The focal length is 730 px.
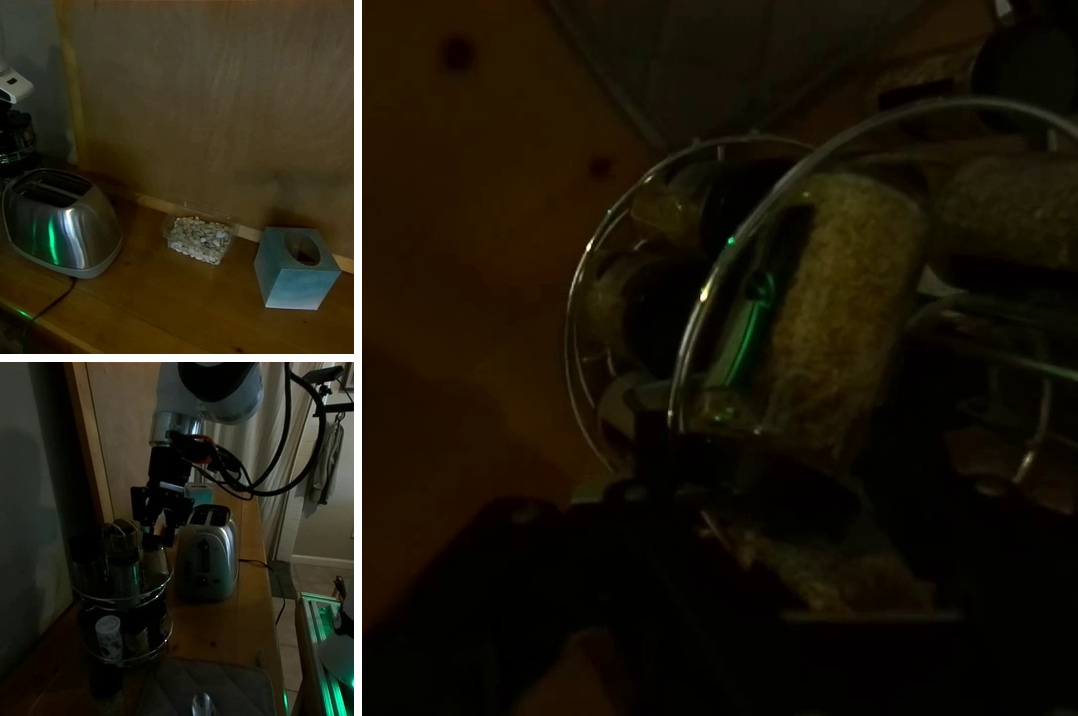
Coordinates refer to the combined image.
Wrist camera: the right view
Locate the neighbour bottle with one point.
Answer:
[1053, 224]

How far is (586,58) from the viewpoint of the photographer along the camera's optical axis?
1.039 ft

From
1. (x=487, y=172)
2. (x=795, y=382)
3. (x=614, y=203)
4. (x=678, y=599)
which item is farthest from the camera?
(x=614, y=203)

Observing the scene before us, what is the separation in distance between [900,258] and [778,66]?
0.20 meters

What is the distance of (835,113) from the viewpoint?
0.38 m

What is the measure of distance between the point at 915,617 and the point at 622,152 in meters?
0.28

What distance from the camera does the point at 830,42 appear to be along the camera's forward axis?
1.190ft

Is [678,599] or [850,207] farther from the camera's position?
[850,207]

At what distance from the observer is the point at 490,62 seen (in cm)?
30.3

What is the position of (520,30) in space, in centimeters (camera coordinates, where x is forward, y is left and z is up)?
(30.6, 8.5, 14.0)

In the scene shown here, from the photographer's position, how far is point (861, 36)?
1.211ft

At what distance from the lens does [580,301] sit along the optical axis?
0.34 m

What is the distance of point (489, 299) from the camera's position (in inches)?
12.77

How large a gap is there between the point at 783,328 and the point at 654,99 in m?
0.19

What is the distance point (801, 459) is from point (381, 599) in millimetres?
255

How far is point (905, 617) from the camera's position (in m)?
0.10

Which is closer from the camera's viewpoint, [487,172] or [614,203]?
[487,172]

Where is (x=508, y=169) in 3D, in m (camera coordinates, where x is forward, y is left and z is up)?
(0.316, 0.094, 0.084)
